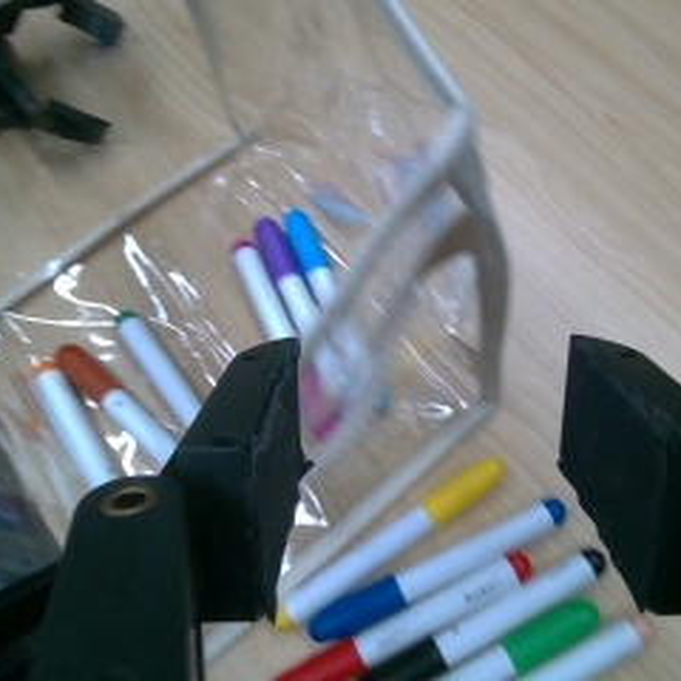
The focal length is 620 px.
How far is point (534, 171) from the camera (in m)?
0.39
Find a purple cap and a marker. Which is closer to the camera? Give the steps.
Purple cap: pixel (270, 239), depth ~ 36.3 cm
Marker: pixel (373, 602), depth ~ 28.7 cm
Depths: 28.7 < 36.3
Answer: marker
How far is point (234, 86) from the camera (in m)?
0.43
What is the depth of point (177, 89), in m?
0.43
